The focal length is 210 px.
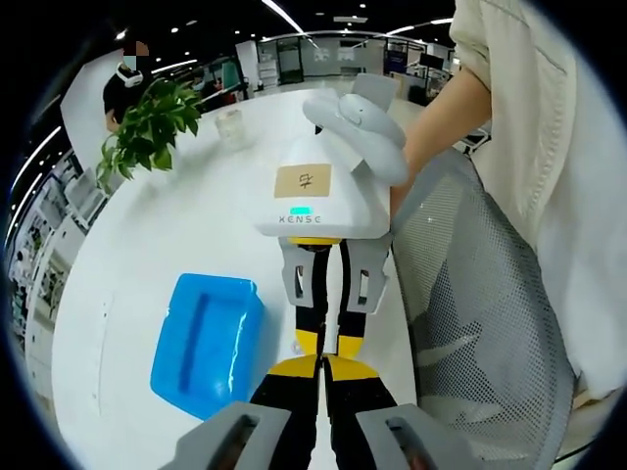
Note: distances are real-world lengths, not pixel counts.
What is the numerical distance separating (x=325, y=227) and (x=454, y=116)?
189mm

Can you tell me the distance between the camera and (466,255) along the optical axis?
22.0 centimetres

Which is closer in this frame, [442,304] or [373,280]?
[373,280]

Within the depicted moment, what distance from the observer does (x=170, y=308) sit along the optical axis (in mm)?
204

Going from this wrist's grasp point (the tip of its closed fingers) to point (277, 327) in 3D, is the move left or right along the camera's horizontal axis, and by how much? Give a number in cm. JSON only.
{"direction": "left", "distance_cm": 6.4}

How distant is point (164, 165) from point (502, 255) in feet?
2.407

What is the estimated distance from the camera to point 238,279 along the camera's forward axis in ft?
0.741

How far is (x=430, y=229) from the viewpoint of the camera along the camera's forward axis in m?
0.274

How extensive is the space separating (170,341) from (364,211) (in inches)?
10.69

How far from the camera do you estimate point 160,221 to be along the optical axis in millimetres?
390

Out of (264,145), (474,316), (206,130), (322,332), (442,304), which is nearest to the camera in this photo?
(322,332)

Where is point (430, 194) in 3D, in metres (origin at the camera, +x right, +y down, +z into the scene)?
(0.155, -0.092, 0.268)

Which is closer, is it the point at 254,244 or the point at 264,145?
the point at 254,244

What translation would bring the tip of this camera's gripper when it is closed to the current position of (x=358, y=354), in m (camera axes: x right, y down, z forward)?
(0.034, 0.056, 0.105)

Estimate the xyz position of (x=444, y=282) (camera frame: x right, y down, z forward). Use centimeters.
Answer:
(16.3, 3.6, 25.1)

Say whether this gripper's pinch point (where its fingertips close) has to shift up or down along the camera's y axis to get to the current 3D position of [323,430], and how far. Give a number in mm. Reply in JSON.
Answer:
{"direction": "down", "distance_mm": 134}

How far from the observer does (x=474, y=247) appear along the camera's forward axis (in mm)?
209

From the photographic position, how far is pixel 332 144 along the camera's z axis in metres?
0.081

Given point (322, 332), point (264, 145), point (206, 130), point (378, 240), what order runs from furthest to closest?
point (206, 130) > point (264, 145) > point (322, 332) > point (378, 240)

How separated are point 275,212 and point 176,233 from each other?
404mm

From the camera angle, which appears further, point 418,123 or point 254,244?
point 254,244

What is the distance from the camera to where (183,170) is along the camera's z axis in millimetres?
532

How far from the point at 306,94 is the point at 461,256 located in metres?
1.376

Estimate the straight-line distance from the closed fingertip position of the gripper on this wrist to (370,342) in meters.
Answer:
0.131

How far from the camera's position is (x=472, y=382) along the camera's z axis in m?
0.163

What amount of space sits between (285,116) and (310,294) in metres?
0.874

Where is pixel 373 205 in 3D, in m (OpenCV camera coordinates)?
(0.022, -0.024, 0.093)
